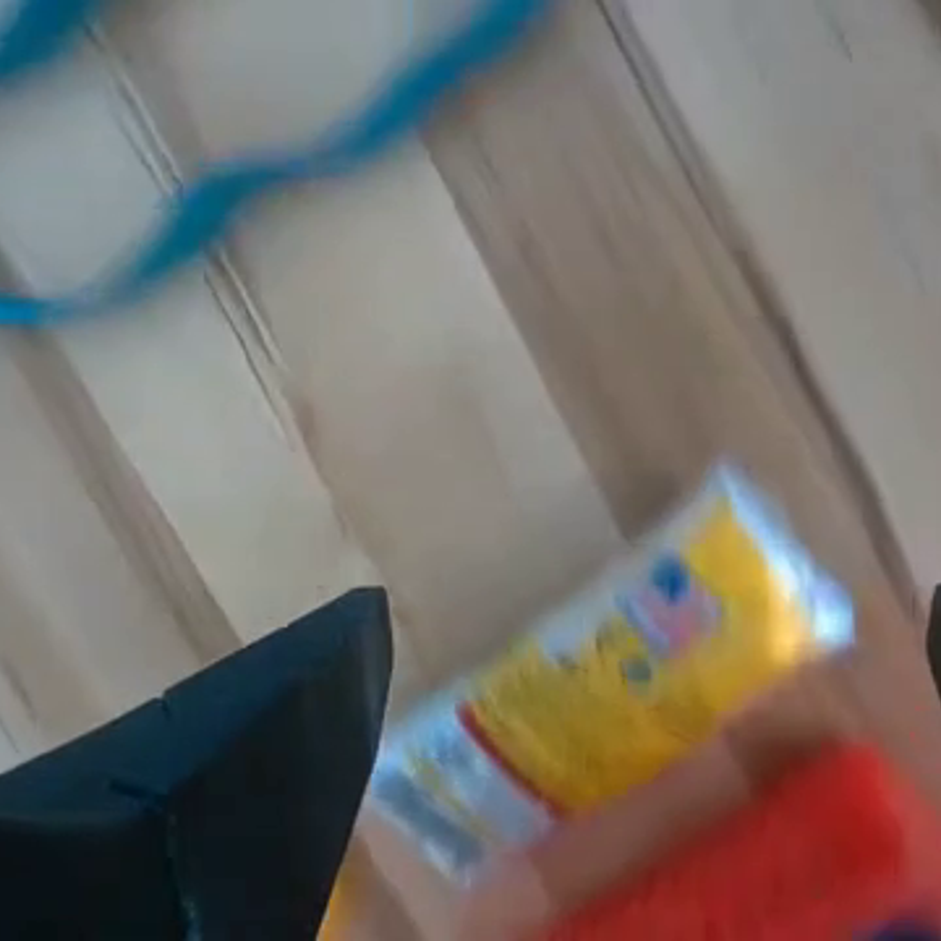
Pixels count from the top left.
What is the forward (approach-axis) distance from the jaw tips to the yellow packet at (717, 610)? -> Around 2.0 cm
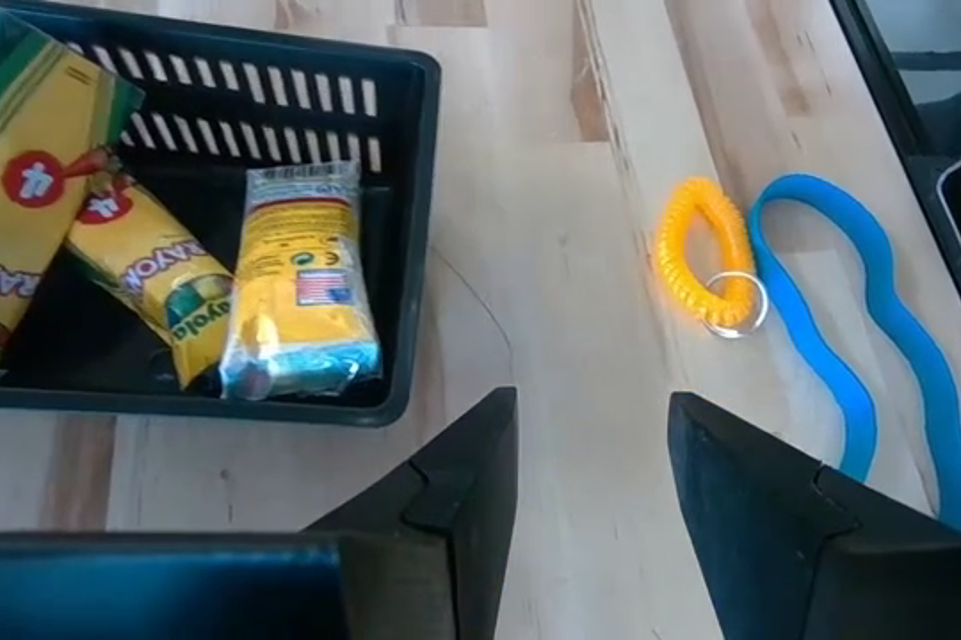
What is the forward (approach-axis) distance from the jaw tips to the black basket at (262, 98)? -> Around 9.5 cm
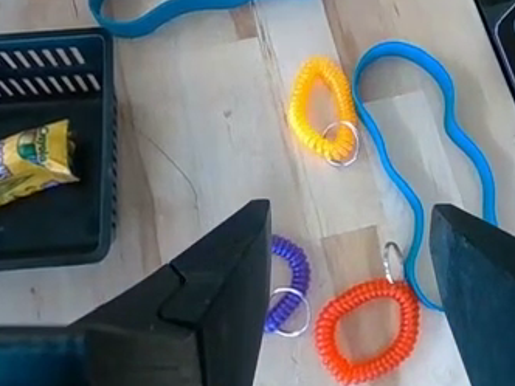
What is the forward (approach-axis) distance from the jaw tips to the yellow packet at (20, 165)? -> Around 13.2 cm
